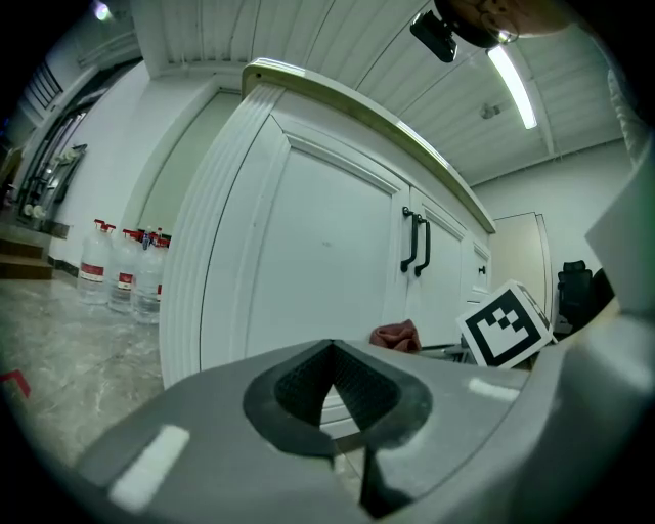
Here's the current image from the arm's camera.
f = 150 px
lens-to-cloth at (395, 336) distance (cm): 20
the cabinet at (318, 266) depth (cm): 19
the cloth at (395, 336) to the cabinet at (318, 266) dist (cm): 15
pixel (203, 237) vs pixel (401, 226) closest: pixel (203, 237)
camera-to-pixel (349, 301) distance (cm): 21
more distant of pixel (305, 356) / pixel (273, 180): pixel (273, 180)
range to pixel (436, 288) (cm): 30
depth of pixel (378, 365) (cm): 7
